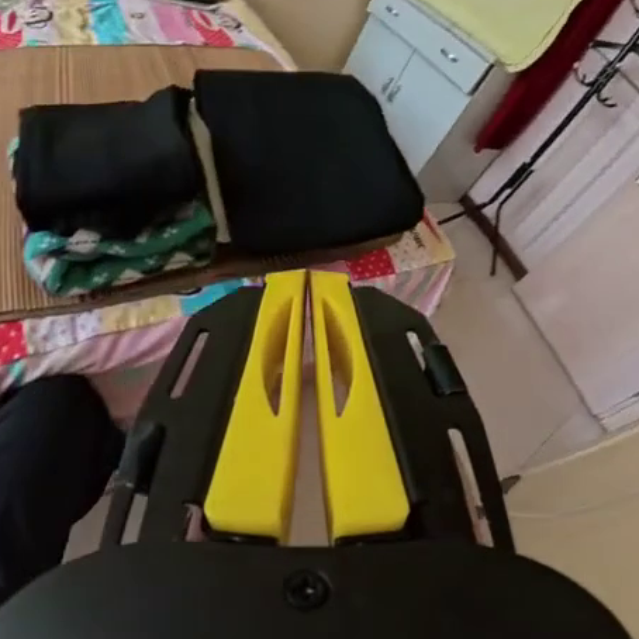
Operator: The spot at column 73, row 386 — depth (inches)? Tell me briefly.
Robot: Approximately 23in.
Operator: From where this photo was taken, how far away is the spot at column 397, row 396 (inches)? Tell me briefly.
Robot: Around 3in.
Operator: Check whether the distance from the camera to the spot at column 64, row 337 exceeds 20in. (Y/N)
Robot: Y
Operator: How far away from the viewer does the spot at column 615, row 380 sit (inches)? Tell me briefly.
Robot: Roughly 78in from the viewpoint.
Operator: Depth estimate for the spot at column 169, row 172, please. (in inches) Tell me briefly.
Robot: It's about 21in away.
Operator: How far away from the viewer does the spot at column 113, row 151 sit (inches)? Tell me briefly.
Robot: Looks like 20in.
